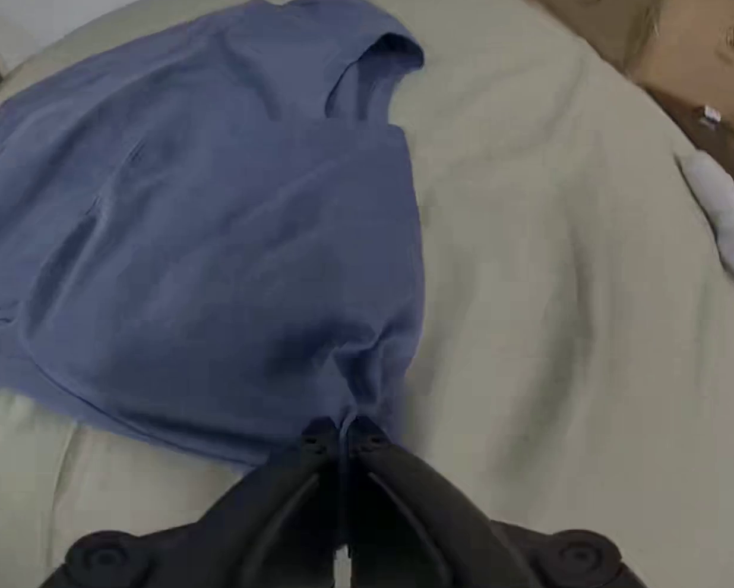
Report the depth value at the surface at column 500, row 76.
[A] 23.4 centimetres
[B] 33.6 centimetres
[A]
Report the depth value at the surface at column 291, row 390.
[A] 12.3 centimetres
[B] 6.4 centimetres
[A]
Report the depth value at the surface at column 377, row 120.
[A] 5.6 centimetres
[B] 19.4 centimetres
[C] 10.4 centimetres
[B]
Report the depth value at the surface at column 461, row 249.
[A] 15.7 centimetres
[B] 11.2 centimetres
[A]
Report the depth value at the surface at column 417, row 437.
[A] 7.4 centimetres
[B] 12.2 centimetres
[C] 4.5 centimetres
[B]
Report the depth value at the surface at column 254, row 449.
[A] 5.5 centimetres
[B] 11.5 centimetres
[B]
